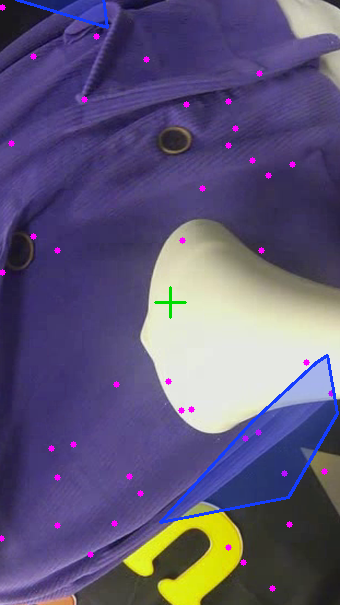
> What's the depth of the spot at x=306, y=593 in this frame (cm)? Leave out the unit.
59.9
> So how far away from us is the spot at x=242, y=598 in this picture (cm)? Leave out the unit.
59.5
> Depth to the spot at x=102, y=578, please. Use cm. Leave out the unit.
57.4
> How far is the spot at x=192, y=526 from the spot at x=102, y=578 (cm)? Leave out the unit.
25.6
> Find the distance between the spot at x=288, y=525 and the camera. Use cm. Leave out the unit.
63.9
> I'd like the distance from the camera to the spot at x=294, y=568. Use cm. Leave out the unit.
61.6
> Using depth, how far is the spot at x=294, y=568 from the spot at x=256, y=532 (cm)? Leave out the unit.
16.7
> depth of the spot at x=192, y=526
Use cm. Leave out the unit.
61.9
